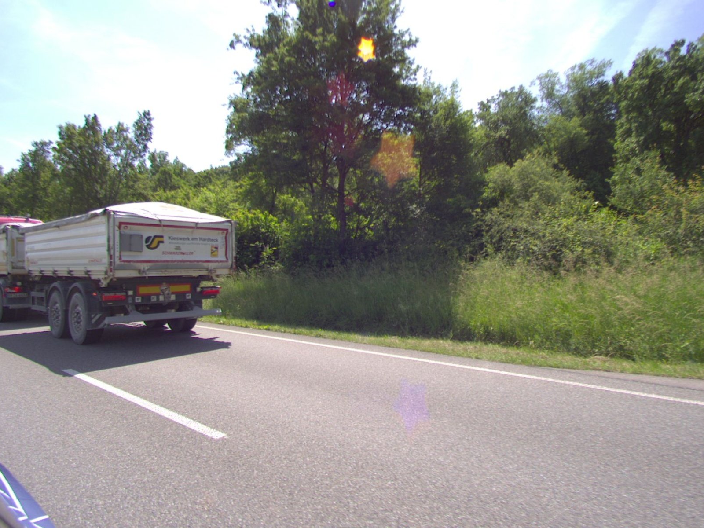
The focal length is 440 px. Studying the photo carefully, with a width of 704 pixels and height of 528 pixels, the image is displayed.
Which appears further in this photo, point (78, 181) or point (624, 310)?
point (78, 181)

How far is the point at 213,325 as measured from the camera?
9186mm

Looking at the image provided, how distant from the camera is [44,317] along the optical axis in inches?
465

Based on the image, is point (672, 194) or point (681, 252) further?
point (672, 194)

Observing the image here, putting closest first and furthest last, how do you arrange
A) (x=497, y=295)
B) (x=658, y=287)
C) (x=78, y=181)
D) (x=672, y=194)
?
(x=658, y=287)
(x=497, y=295)
(x=672, y=194)
(x=78, y=181)

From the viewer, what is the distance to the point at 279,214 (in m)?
8.31

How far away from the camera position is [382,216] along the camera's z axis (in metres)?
21.4

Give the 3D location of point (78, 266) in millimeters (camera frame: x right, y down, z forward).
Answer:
(-5277, 55, 8467)

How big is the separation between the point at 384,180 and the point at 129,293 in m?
13.5

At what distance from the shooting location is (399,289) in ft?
42.9

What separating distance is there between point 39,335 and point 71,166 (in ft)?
150

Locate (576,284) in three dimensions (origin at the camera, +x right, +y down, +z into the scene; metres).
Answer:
(5.05, 0.46, 9.88)

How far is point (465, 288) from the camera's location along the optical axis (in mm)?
12107

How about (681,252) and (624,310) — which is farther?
(681,252)

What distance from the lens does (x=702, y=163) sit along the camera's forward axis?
2833 cm

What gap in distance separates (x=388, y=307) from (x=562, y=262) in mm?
4933

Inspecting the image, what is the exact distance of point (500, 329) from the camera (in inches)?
396

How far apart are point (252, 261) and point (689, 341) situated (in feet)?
26.4

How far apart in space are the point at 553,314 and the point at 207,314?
23.8ft

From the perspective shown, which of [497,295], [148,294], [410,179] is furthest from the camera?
[410,179]

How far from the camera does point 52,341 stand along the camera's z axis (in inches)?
374

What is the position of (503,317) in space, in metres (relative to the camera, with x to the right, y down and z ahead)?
(3.57, 1.23, 10.36)

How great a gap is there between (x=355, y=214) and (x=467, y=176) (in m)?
5.69
